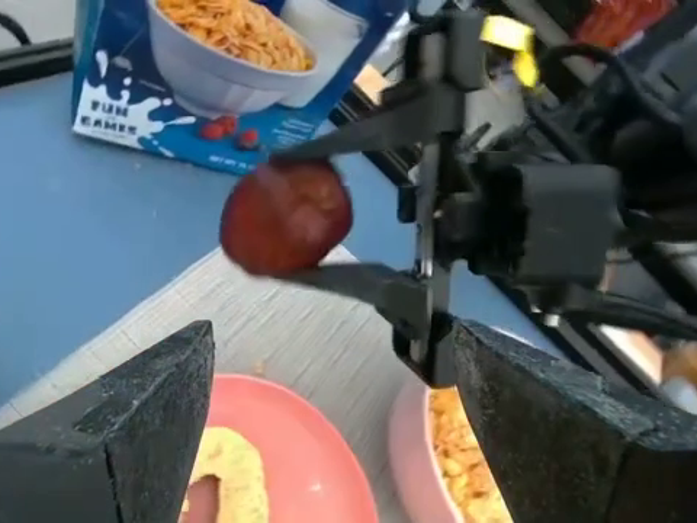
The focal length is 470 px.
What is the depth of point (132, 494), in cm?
6.6
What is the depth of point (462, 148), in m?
0.228
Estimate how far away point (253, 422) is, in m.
0.326
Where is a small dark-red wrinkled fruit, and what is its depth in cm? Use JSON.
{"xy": [286, 217], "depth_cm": 22.2}
